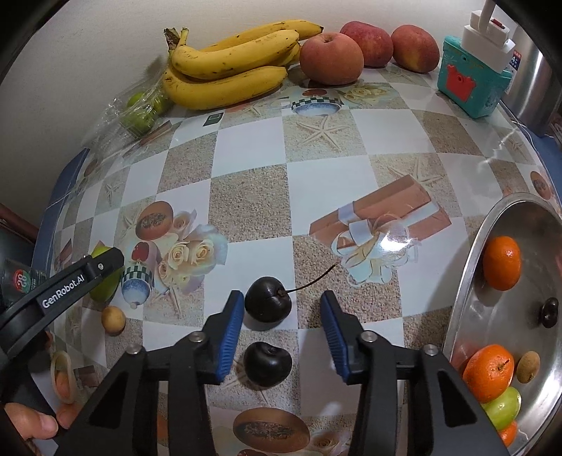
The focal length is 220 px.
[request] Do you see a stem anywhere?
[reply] Yes.
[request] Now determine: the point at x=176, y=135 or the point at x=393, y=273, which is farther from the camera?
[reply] point at x=176, y=135
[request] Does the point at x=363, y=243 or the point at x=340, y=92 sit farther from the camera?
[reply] point at x=340, y=92
